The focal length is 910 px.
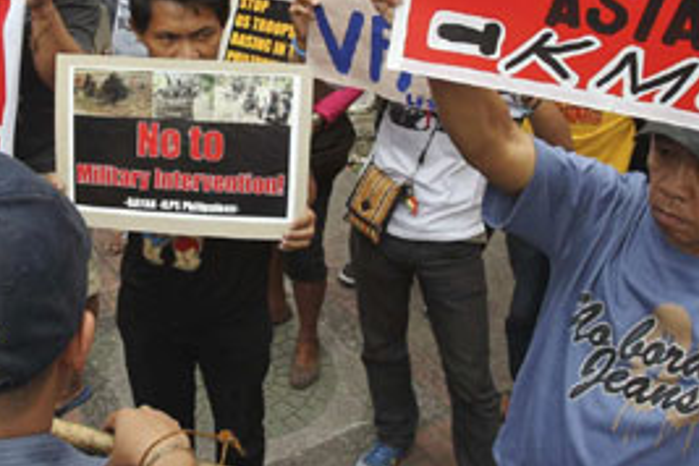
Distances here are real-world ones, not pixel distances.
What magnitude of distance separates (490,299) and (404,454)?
1.36 metres

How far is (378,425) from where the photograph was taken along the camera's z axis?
3929 millimetres

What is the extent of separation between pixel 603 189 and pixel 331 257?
3.36 meters

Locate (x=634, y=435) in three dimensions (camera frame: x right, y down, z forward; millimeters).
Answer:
(621, 439, 2158)

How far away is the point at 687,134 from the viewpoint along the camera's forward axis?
1.94 metres

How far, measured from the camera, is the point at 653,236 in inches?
85.8

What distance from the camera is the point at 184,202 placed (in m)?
2.62

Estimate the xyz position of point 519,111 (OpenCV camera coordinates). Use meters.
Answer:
(0.56, -0.41, 3.11)

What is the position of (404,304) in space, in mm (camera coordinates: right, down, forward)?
(206, 273, 3654)

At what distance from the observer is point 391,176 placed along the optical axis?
3363mm

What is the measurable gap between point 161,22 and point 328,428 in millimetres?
2121

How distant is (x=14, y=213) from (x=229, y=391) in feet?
6.35

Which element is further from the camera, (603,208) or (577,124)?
(577,124)

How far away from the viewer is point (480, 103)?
6.48 feet

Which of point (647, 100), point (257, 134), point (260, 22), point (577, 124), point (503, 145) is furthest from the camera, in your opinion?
point (577, 124)

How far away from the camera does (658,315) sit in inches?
83.5

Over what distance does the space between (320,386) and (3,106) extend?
2.17 metres

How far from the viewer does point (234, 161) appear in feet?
8.48

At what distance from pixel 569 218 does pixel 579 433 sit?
49 centimetres

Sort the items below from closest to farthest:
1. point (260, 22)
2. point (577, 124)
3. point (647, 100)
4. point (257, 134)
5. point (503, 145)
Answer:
point (647, 100) < point (503, 145) < point (257, 134) < point (260, 22) < point (577, 124)

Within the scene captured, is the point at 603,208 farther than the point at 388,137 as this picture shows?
No

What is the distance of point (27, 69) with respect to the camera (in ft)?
10.5

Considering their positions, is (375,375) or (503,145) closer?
(503,145)
